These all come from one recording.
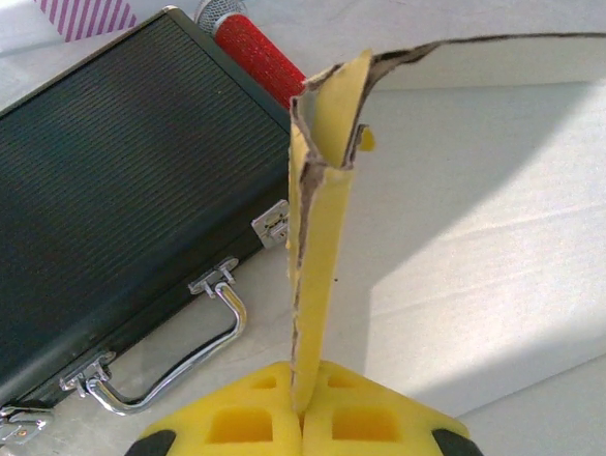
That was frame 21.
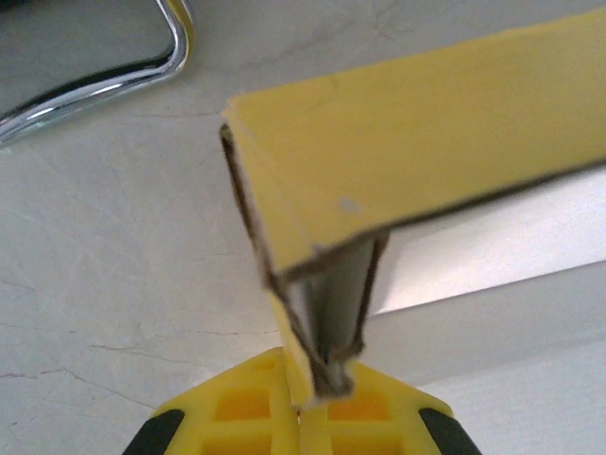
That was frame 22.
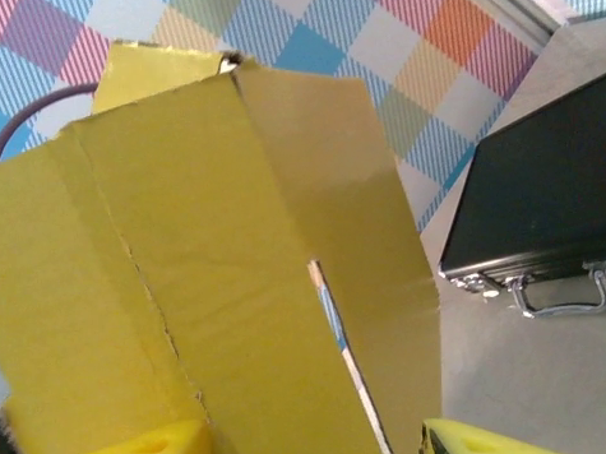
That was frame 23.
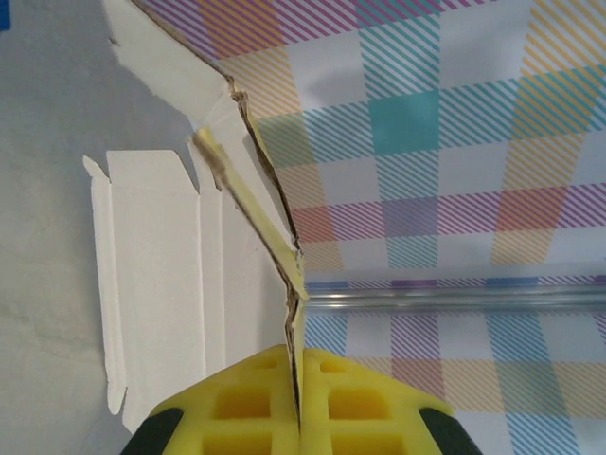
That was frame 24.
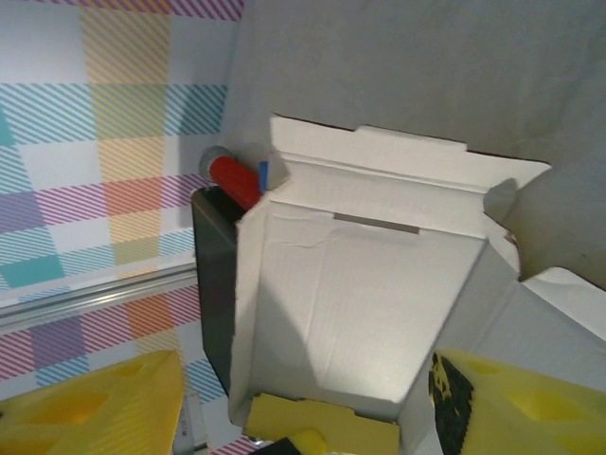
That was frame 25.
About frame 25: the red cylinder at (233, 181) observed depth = 44 centimetres
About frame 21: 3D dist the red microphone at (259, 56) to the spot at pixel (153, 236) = 17 centimetres
